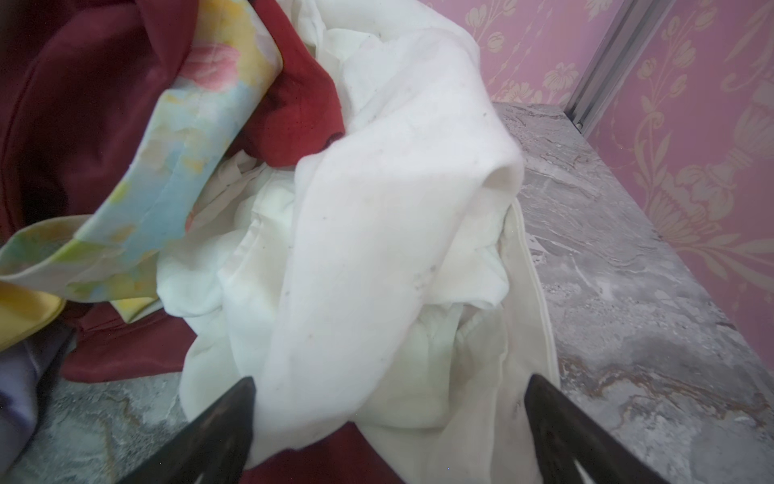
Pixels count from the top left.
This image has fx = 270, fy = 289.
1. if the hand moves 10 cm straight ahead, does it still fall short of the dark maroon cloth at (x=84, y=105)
nope
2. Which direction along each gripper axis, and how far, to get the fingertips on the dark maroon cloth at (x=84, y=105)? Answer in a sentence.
The hand-frame displacement from the fingertips to the dark maroon cloth at (x=84, y=105) is 11.9 cm to the left, 8.2 cm up and 5.7 cm forward.
